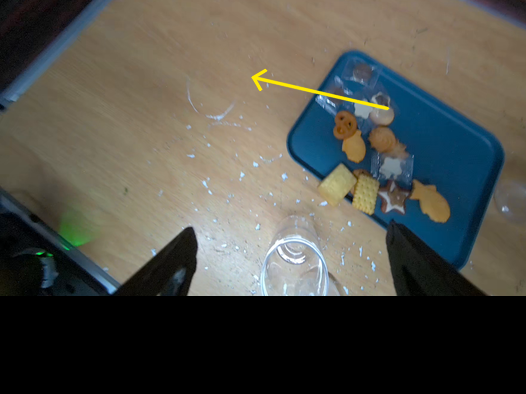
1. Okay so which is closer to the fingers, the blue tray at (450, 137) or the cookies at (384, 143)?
the cookies
